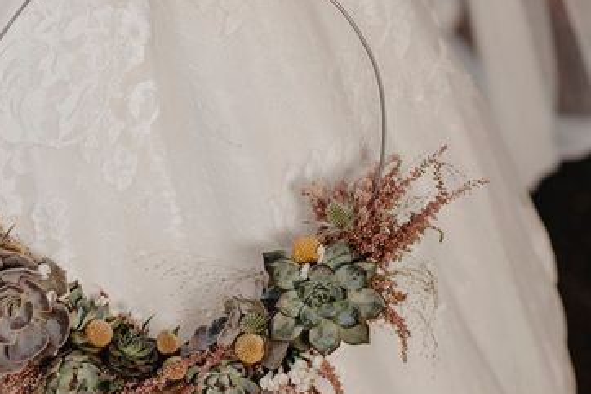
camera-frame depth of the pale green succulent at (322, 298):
131cm.
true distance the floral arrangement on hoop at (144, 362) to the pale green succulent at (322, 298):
14cm.
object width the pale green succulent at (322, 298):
8cm.
